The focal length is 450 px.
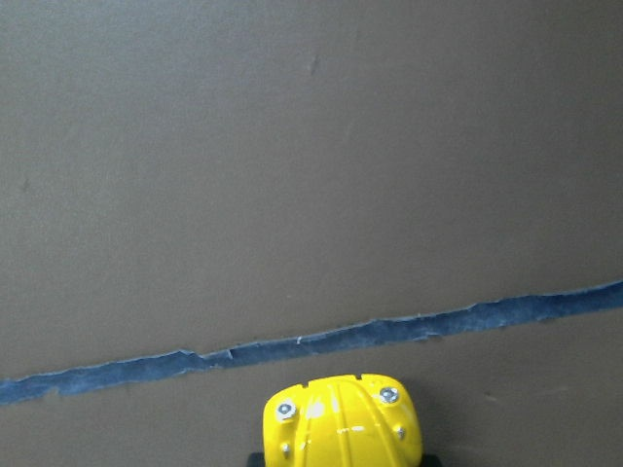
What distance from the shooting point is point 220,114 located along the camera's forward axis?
0.589 feet

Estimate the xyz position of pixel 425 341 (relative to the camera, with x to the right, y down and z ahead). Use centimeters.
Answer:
(4.1, 3.8, 16.2)

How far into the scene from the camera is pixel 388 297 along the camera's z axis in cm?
16.5

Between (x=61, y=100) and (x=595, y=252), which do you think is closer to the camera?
(x=595, y=252)

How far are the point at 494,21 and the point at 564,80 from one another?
0.115 feet

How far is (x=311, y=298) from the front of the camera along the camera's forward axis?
16.8 cm

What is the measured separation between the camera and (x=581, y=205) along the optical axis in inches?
6.47

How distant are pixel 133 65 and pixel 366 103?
0.316 ft

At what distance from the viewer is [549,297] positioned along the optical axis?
0.161m

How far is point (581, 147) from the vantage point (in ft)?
0.547

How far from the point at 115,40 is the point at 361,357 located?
0.530ft

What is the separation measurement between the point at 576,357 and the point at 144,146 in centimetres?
17.9

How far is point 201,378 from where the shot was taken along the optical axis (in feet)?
0.548

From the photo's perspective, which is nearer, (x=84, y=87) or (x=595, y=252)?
(x=595, y=252)

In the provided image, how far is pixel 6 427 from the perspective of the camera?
171 millimetres

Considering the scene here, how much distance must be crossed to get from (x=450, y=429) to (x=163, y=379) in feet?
0.345

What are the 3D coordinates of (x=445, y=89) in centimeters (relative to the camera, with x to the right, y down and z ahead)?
(5.1, -5.6, 17.4)

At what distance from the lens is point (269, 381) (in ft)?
0.542

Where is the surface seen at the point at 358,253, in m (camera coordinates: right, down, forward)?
(0.017, 0.006, 0.168)

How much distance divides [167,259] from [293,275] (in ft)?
0.161
